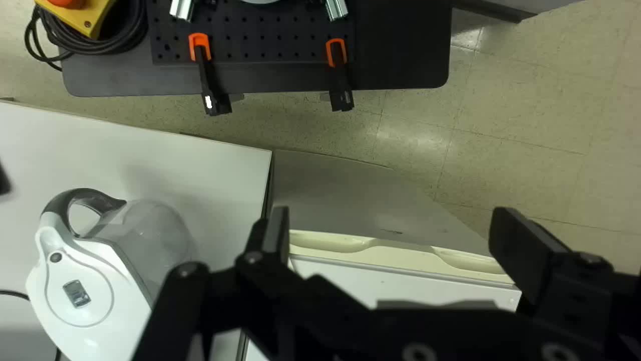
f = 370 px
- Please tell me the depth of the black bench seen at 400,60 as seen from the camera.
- Its depth is about 0.647 m.
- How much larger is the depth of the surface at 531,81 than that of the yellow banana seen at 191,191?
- This photo doesn't show any yellow banana.
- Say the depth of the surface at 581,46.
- The camera is 1.477 m from the surface at 581,46.
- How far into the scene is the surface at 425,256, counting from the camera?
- It's 0.638 m away.
